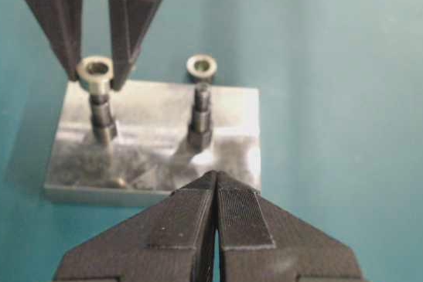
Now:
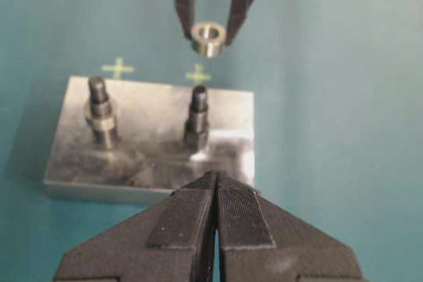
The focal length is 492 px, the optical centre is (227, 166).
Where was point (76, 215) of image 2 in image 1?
[79, 220]
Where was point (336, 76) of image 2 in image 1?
[342, 71]
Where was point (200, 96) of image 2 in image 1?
[203, 94]
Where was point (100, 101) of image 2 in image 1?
[100, 102]
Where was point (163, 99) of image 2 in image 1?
[165, 98]
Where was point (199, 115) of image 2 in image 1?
[203, 114]
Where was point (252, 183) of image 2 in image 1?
[257, 182]
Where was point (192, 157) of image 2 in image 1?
[197, 158]
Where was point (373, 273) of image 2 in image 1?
[385, 273]
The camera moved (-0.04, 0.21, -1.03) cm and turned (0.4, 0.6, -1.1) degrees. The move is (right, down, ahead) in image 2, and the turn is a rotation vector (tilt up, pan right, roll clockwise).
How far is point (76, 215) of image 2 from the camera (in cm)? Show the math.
In image 1: (79, 220)
Lens distortion: small
Corrected for the turn = (79, 220) rotated by (-0.4, -0.6, 1.1) degrees = (72, 221)
Disparity in y = 221 − 215 = 6 px, too small to triangulate
Estimated depth ≈ 35.3 cm
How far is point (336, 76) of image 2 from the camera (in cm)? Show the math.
In image 1: (342, 71)
Lens distortion: small
Corrected for the turn = (342, 71) rotated by (-0.4, -0.6, 1.1) degrees = (338, 77)
Disparity in x = 338 − 336 = 2 px, too small to triangulate
Estimated depth ≈ 45.8 cm
